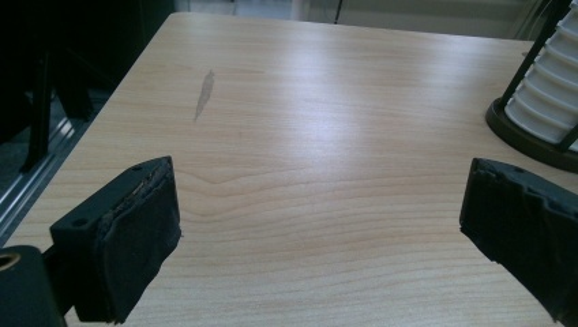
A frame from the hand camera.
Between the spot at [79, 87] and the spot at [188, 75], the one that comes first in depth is the spot at [188, 75].
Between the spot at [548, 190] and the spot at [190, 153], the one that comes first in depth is the spot at [548, 190].
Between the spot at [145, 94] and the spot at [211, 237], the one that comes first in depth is the spot at [211, 237].
